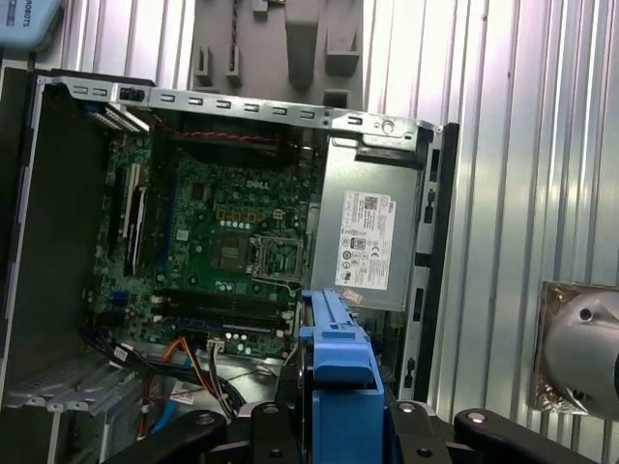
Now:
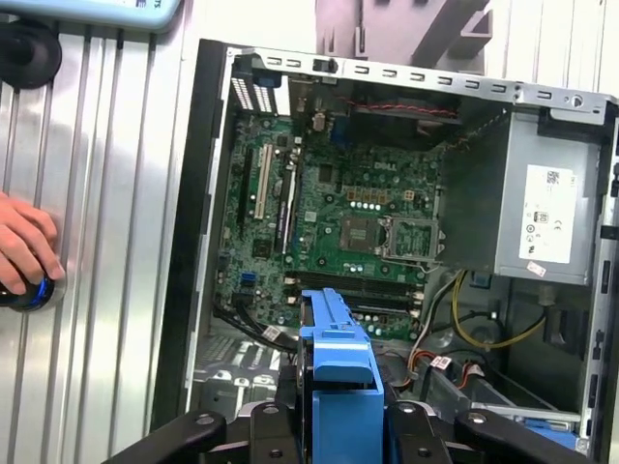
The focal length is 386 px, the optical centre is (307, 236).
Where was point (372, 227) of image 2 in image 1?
[243, 246]
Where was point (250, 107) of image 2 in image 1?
[119, 127]
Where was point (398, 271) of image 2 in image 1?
[270, 289]
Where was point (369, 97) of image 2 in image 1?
[187, 123]
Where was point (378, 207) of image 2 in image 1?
[248, 226]
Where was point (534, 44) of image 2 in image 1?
[416, 60]
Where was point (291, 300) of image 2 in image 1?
[157, 318]
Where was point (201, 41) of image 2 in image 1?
[7, 69]
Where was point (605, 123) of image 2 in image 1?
[417, 149]
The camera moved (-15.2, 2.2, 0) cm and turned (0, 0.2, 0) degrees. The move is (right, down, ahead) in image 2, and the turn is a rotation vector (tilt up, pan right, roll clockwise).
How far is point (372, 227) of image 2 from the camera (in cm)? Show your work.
Match in image 1: (243, 246)
Lens distortion: small
Without the rotation = (243, 246) rotated by (0, -0.2, 0) degrees = (242, 246)
Shift in x = 242 - 372 = -130 px
Pixels from centre = 242 - 307 = -65 px
Depth = (focal length * move right - pixels from centre * move ahead) / shift = (386 * (-15.2) - (-65) * 0) / (-130) = (-5867.2 - 0) / (-130) = -5867.2 / (-130) = 45.1 cm
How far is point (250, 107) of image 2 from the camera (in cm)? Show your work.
Match in image 1: (119, 127)
Lens distortion: small
Without the rotation = (119, 127) rotated by (0, -0.2, 0) degrees = (117, 127)
Shift in x = 117 - 250 = -133 px
Pixels from centre = 117 - 307 = -190 px
Depth = (focal length * move right - pixels from centre * move ahead) / shift = (386 * (-15.2) - (-190) * 0) / (-133) = (-5867.2 - 0) / (-133) = -5867.2 / (-133) = 44.1 cm
